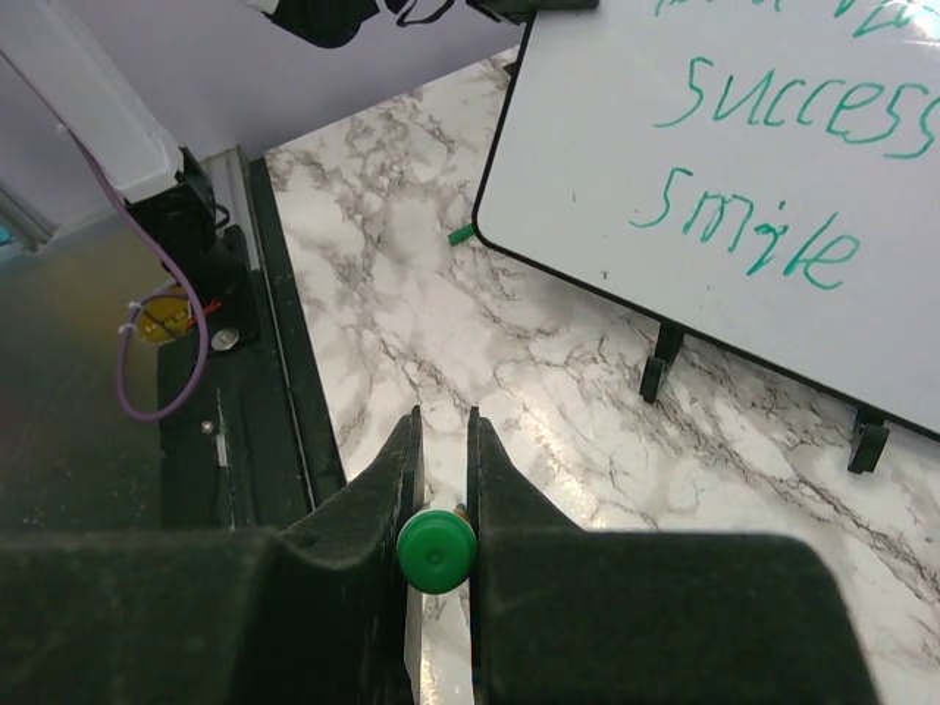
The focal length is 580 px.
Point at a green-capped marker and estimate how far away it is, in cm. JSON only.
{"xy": [435, 539], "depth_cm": 7.5}
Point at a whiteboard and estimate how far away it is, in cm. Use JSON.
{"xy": [657, 113], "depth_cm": 39.3}
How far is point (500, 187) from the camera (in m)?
0.462
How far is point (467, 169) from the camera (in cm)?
67.5
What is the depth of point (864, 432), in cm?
36.8
